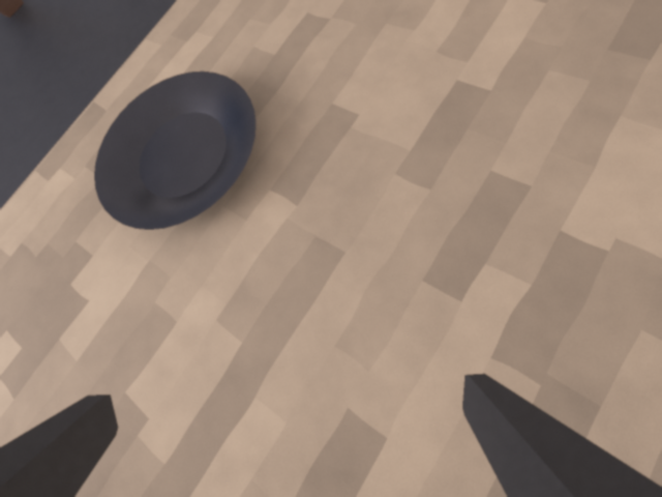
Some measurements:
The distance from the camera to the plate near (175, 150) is 26.8 cm.
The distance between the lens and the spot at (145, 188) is 26.2 cm.
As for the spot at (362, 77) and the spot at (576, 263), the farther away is the spot at (362, 77).
